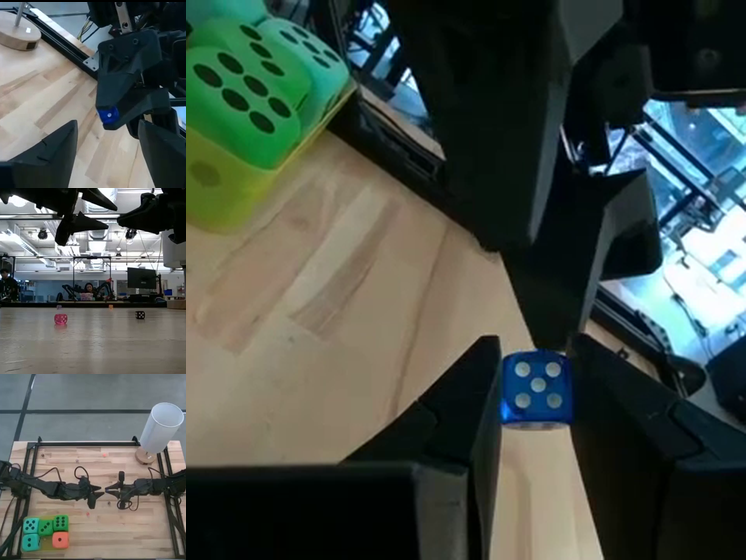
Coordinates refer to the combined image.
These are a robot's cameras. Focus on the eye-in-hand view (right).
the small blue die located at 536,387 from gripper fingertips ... 1.4cm
